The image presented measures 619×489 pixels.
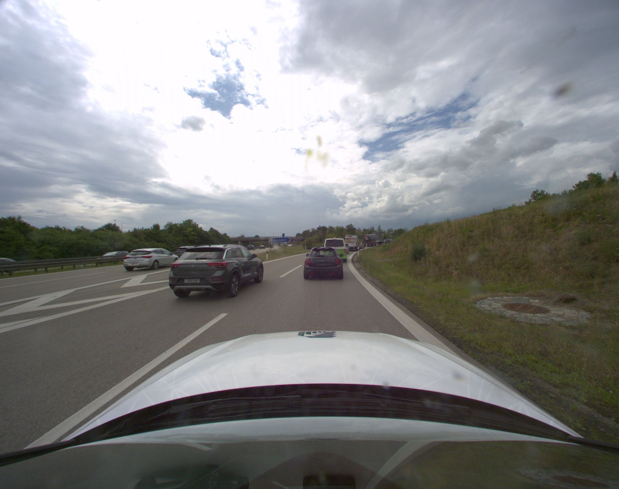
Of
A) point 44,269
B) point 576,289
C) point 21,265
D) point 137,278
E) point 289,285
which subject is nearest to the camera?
point 576,289

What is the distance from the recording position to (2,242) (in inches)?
1190

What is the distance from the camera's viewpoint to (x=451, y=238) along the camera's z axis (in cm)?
1550

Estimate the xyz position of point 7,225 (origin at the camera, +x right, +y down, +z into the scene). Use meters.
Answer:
(-41.70, -2.30, 31.55)

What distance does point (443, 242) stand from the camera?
50.3 ft

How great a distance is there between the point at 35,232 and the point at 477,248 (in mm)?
59738

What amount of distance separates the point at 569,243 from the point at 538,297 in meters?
2.92

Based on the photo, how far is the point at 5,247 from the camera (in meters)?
29.4

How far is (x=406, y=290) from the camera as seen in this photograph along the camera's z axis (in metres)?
7.16

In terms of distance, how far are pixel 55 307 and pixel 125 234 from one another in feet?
239

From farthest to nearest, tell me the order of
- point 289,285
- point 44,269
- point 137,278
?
point 44,269 → point 137,278 → point 289,285

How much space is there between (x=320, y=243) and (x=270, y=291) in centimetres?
6820

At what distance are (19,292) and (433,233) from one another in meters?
23.1

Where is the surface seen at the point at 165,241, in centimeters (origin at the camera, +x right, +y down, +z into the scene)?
(-4275, -54, 6657)

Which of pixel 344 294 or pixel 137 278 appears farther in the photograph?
pixel 137 278

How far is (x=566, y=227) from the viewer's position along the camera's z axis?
813 centimetres

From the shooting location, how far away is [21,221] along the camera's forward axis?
1523 inches

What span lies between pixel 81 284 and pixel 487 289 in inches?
594

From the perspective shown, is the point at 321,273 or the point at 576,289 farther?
the point at 321,273

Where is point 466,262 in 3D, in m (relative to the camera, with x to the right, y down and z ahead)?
(7.12, 0.87, 10.82)

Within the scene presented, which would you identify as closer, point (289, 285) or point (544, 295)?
point (544, 295)

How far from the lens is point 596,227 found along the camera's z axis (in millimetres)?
7353

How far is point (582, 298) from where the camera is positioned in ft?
16.7
